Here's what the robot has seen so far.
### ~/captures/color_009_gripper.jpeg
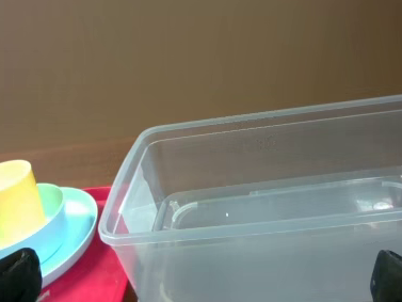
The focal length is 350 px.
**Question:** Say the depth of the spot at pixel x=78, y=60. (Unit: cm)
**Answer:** 58.3 centimeters

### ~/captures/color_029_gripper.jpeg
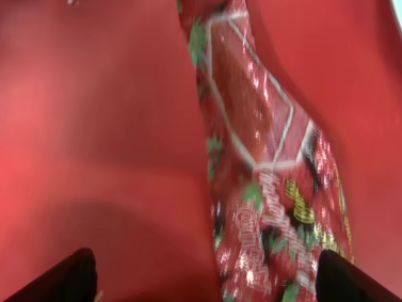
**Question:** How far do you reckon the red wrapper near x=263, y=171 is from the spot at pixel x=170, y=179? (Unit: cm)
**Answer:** 3.9 centimeters

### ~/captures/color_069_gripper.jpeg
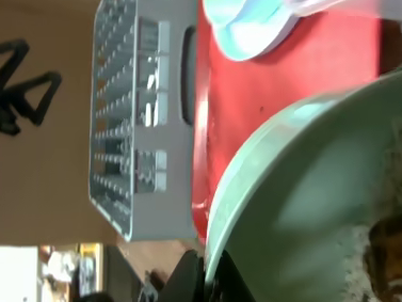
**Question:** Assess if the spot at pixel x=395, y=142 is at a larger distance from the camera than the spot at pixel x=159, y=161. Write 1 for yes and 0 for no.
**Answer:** 0

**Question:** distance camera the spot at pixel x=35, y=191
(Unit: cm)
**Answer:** 97.8 centimeters

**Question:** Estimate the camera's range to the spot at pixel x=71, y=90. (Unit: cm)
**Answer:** 100.7 centimeters

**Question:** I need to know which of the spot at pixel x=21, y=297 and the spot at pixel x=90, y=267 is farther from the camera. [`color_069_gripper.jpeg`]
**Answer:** The spot at pixel x=21, y=297

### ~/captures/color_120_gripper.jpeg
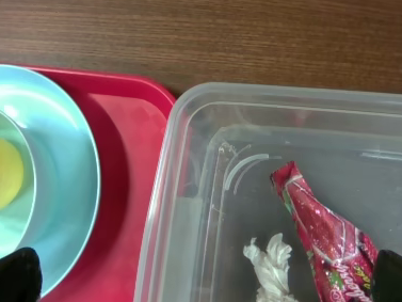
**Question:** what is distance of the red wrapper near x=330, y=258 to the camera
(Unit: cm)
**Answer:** 21.3 centimeters

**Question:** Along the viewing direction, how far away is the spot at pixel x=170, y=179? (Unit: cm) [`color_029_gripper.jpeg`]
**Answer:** 14.6 centimeters

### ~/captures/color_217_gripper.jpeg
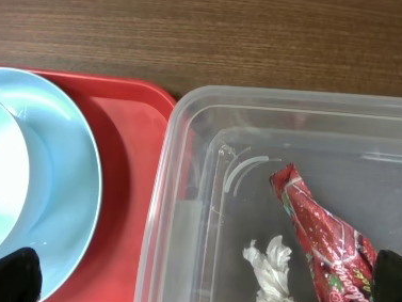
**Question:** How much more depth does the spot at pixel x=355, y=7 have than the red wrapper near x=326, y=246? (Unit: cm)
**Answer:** 3.7 centimeters

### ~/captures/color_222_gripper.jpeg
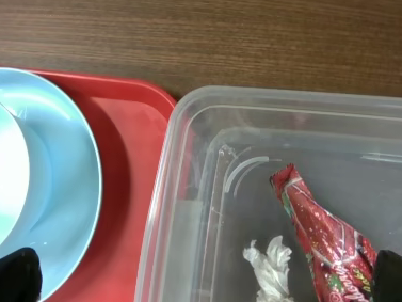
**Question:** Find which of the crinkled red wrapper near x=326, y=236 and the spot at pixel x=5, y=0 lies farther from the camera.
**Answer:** The spot at pixel x=5, y=0

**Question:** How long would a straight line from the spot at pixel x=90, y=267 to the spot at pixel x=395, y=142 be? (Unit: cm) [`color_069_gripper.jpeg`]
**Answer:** 198.0 centimeters

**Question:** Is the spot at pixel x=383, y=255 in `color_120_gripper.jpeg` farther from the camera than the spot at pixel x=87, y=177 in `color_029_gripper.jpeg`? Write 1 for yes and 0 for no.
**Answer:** 0

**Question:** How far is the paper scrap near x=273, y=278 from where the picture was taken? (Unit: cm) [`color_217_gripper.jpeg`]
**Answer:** 21.2 centimeters

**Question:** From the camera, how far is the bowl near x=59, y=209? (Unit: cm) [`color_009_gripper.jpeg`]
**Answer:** 36.5 centimeters

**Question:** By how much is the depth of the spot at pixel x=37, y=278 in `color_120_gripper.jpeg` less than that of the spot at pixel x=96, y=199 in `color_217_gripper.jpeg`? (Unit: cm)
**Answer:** 14.8 centimeters

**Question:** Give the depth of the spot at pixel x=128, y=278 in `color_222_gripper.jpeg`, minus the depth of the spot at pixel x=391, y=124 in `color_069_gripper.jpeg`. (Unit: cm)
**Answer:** 14.0 centimeters

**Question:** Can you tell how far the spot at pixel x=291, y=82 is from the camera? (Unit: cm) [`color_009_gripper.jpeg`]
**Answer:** 58.4 centimeters

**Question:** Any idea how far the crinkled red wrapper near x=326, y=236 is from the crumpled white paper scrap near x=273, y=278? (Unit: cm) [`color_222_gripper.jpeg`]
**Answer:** 4.3 centimeters

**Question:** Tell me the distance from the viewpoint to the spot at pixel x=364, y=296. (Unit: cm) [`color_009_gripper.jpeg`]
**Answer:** 25.4 centimeters

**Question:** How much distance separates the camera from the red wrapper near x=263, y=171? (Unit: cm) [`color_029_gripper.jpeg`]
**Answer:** 13.3 centimeters

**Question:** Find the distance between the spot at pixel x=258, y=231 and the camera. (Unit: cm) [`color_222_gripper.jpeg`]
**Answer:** 24.0 centimeters

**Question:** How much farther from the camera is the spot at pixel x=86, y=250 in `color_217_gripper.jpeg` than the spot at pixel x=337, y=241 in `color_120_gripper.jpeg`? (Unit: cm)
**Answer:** 4.5 centimeters

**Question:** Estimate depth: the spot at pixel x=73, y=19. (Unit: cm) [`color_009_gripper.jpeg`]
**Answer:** 55.2 centimeters

